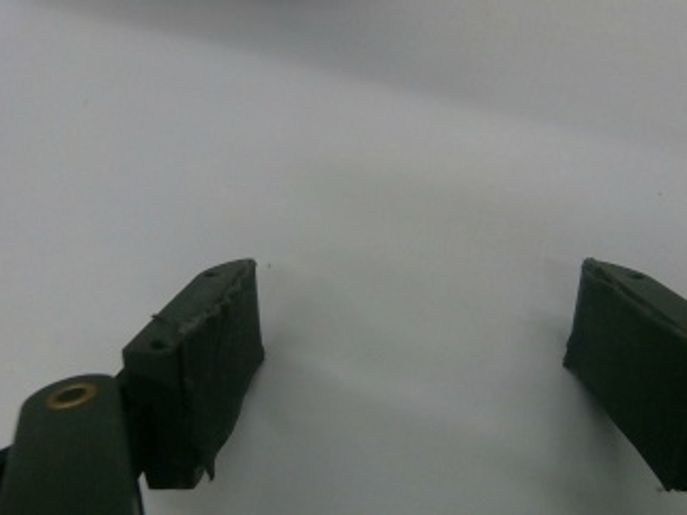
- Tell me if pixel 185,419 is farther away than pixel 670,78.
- no
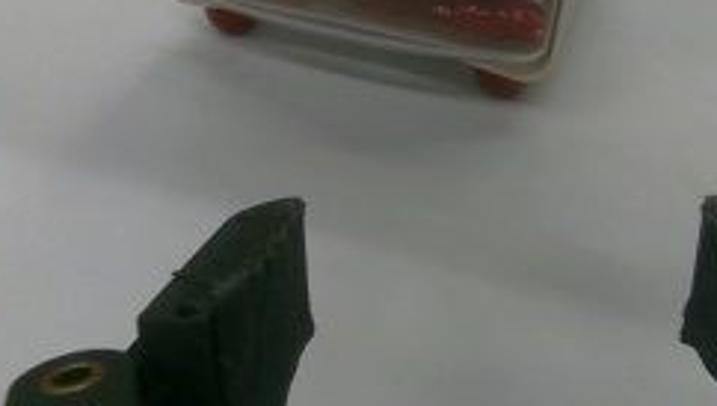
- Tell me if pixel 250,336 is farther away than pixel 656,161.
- no
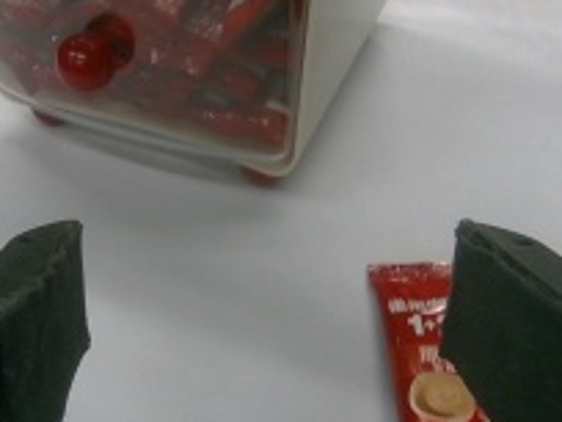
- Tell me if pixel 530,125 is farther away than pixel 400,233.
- yes
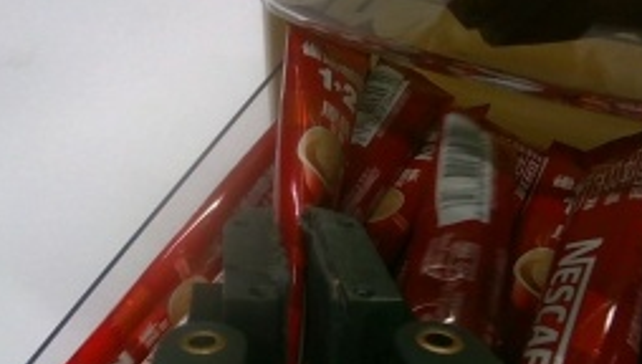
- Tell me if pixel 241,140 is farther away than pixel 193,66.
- no
